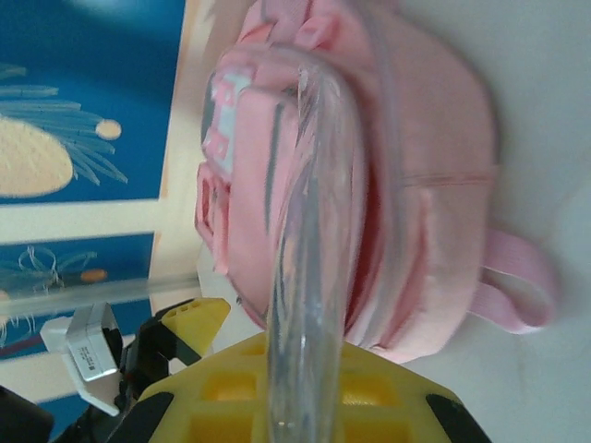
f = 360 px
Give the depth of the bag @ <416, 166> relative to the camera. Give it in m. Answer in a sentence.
That's 0.219 m.
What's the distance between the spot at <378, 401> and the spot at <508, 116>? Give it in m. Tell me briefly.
approx 0.222 m
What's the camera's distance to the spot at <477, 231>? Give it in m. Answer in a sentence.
It's about 0.223 m away.
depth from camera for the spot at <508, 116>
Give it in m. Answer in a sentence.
I'd estimate 0.228 m.
